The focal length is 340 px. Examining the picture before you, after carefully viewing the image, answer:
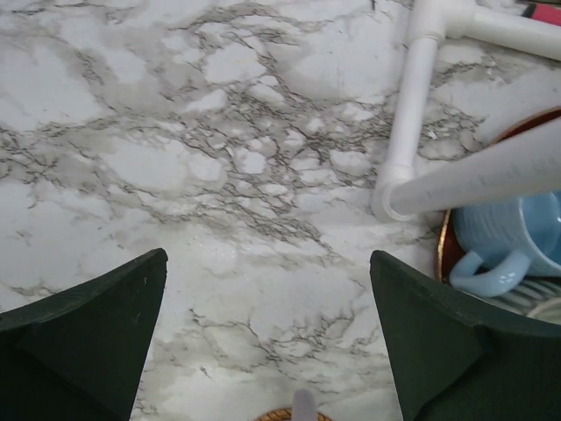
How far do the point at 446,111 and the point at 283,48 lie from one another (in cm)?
16.9

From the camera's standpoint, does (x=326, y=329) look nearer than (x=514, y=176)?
No

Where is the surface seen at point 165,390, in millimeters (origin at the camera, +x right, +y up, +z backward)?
(-106, -158, -305)

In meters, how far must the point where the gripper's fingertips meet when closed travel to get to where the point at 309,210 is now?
0.17

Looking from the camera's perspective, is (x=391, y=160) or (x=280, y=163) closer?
(x=391, y=160)

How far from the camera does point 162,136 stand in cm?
32.3

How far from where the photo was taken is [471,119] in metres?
0.33

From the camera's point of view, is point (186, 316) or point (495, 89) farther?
point (495, 89)

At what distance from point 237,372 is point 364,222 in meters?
0.18

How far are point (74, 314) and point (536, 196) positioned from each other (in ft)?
1.20

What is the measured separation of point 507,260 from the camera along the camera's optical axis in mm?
242

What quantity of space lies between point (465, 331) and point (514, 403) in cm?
1.5

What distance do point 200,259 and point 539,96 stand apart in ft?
1.19

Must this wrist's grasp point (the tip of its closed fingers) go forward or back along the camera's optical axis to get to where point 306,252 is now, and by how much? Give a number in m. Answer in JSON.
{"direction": "forward", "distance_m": 0.167}

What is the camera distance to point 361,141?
32.5cm

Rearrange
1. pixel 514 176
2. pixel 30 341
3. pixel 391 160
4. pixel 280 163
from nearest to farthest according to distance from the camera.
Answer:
pixel 30 341
pixel 514 176
pixel 391 160
pixel 280 163

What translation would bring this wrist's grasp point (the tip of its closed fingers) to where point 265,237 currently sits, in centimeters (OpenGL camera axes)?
(-1.0, -0.2, -16.8)

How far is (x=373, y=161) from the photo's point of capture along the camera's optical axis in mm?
324

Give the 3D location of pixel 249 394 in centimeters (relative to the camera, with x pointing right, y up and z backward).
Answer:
(-3.0, -16.1, -30.6)

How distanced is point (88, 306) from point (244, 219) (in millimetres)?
230

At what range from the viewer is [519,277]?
0.782ft

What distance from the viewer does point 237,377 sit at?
0.31m

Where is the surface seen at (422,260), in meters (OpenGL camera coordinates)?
(0.129, -0.043, -0.317)

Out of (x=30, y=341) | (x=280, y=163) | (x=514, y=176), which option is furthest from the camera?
(x=280, y=163)

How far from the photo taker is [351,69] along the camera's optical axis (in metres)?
0.33

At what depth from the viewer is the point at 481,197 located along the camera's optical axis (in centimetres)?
15.7

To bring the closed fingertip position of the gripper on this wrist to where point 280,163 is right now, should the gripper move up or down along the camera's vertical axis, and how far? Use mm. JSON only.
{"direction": "up", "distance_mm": 67}
